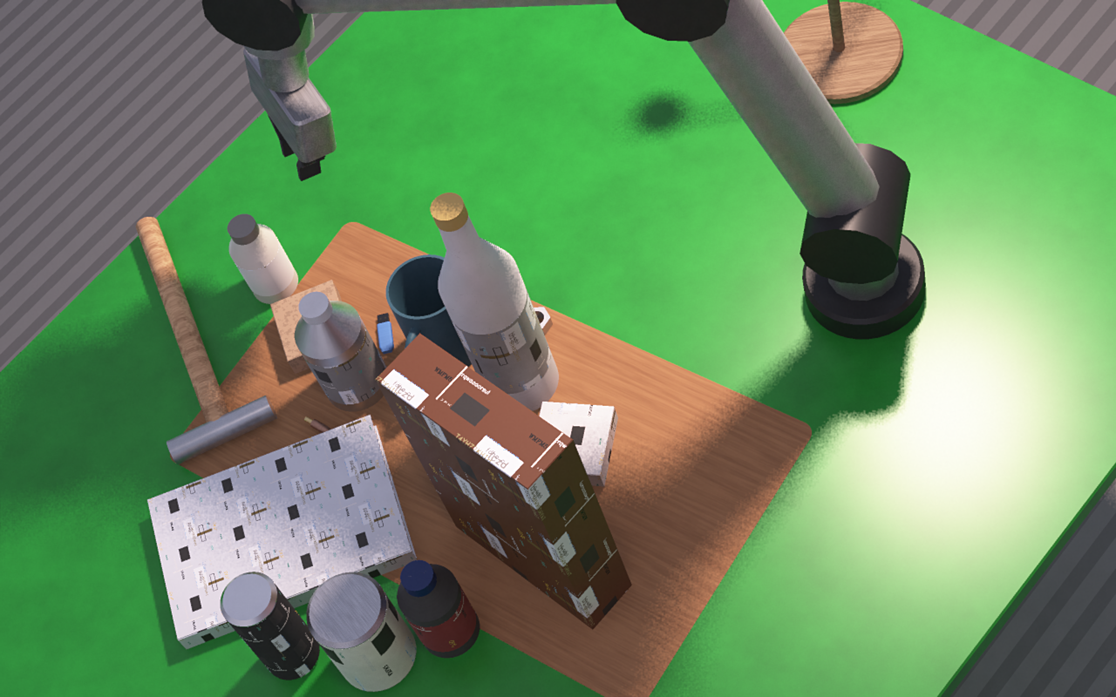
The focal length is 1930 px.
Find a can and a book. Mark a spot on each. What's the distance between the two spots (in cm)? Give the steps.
Can: at (269, 625), depth ≈ 171.5 cm
Book: at (280, 525), depth ≈ 187.5 cm
Gap across the image ≈ 7.6 cm
Depth gap = 187.5 − 171.5 = 16.0 cm
Straight-line distance = √(gap across the image² + depth gap²) = √(7.6² + 16.0²) = 17.7 cm
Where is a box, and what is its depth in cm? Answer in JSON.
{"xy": [506, 479], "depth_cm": 156.5}
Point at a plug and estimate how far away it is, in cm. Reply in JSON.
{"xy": [316, 424], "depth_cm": 194.5}
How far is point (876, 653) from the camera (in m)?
1.709
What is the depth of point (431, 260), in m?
1.909
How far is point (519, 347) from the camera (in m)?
1.821
